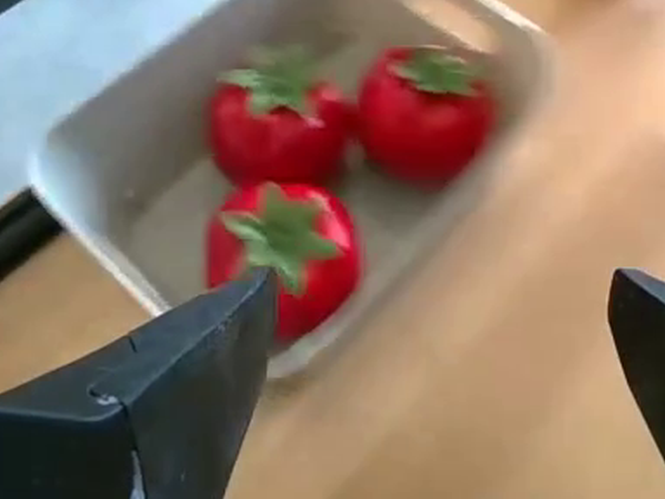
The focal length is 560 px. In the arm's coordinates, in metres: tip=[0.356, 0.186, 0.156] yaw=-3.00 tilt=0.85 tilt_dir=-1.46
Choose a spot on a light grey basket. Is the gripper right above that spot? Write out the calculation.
Light grey basket: pixel (97, 200)
Going straight down, the gripper lands at: (410, 415)
Gap right in the picture ~ -0.154 m
Gap up in the picture ~ 0.095 m
Picture right, in the arm's axes = (cos(yaw), sin(yaw)) = (cos(-3.00), sin(-3.00)) = (-0.990, -0.141)
Picture up, in the arm's axes = (-sin(yaw), cos(yaw)) = (0.141, -0.990)
Move = gap right * picture right + gap up * picture up = -0.154 * (-0.990, -0.141) + 0.095 * (0.141, -0.990) = (0.166, -0.072) m
Target = tip + move = (0.356, 0.186) + (0.166, -0.072) = (0.522, 0.114) m
Length of the move = sqrt(0.166**2 + (-0.072)**2) = 0.181 m
Lined up (within 0.02 m)? 0.181 >= 0.02, so no
